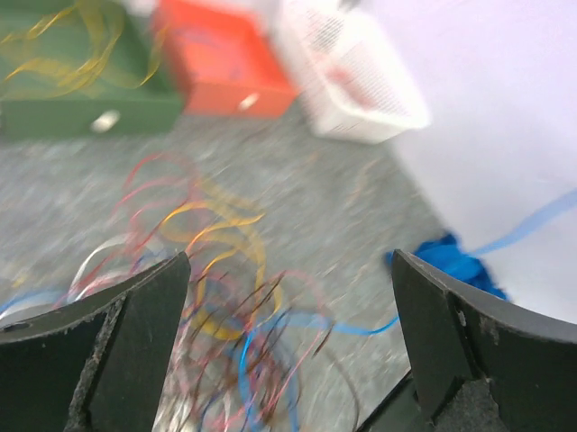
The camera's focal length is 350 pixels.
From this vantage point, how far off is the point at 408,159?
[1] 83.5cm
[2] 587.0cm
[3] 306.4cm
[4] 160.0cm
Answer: 1
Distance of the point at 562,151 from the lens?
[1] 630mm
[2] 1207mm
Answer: 1
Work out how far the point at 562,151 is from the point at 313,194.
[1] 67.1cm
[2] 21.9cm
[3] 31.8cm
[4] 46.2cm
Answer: 4
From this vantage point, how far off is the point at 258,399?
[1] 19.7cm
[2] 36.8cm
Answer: 2
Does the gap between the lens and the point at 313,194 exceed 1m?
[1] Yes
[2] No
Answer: 2
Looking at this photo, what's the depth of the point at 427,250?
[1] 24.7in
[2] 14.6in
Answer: 1
